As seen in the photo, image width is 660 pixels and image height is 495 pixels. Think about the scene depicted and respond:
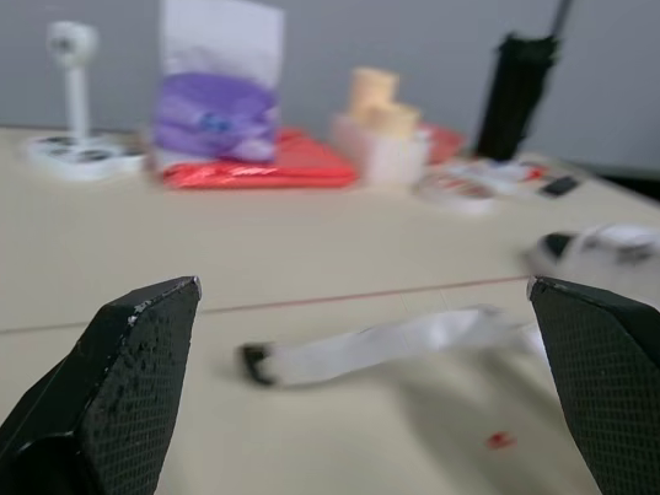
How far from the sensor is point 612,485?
73 mm

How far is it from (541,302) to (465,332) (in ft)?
0.473

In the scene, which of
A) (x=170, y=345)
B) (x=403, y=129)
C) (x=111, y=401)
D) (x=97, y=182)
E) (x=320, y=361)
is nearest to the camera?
(x=111, y=401)

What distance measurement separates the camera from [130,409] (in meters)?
0.066

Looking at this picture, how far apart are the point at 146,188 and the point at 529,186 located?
1.680 ft

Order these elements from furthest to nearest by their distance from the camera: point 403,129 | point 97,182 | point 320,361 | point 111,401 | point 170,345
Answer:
point 403,129 > point 97,182 > point 320,361 > point 170,345 > point 111,401

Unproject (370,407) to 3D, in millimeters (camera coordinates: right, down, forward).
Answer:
(20, 76, 228)

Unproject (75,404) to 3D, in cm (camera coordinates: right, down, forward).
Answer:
(-3.1, 1.9, 5.7)

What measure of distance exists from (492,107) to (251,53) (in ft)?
1.247

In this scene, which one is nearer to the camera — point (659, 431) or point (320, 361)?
point (659, 431)

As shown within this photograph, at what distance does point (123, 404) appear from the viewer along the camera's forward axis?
0.209 feet

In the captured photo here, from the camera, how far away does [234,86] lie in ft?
1.626

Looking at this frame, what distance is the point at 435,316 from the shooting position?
0.235m

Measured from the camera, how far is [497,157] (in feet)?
2.360

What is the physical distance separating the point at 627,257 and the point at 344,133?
34.9 cm

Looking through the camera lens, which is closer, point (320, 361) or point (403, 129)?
point (320, 361)

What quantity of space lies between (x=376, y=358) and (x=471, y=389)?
63 mm

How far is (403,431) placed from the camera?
21.8 centimetres

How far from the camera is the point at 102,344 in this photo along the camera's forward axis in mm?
65

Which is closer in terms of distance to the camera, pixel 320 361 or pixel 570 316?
pixel 570 316

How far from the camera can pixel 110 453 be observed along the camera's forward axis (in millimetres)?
60

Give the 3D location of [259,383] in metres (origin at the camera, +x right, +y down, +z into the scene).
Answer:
(-0.034, 0.066, 0.230)

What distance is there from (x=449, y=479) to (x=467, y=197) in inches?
15.50
